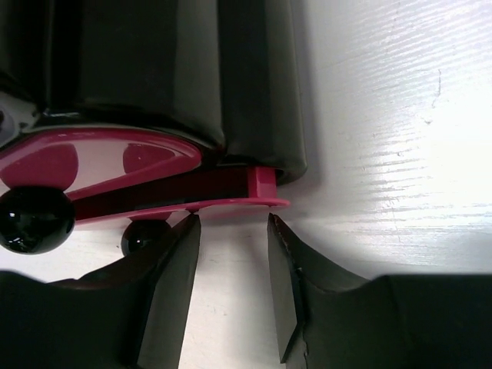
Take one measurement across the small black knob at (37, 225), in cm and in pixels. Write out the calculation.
Real size ≈ 2.8 cm
Edge pixels: (37, 187), (37, 253)
Size in the image = 253 − 187 = 66 px
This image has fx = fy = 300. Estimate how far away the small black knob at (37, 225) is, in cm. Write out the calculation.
Distance from the camera = focal length × real size / size in the image = 300 × 2.8 / 66 = 12.7 cm
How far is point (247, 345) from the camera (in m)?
0.168
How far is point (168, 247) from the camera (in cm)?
9.9
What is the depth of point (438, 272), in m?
0.120
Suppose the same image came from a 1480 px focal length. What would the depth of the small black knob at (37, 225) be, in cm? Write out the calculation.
Distance from the camera = focal length × real size / size in the image = 1480 × 2.8 / 66 = 62.8 cm
